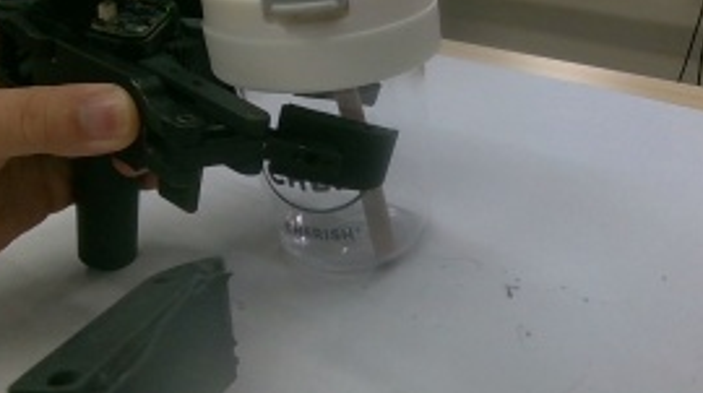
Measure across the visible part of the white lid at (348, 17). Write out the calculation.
Physical size ≈ 7.4 cm
Endpoints: (204, 30), (435, 10)
Size in the image = √((435 - 204)² + (30 - 10)²) = 232 px
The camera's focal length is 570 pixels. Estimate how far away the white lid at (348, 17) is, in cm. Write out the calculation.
Depth = focal length × physical size / size in the image = 570 × 7.4 / 232 = 18.2 cm
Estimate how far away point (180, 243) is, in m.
0.26
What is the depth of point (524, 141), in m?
0.34
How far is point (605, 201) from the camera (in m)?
0.28
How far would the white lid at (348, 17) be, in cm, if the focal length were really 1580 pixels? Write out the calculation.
Depth = focal length × physical size / size in the image = 1580 × 7.4 / 232 = 50.4 cm
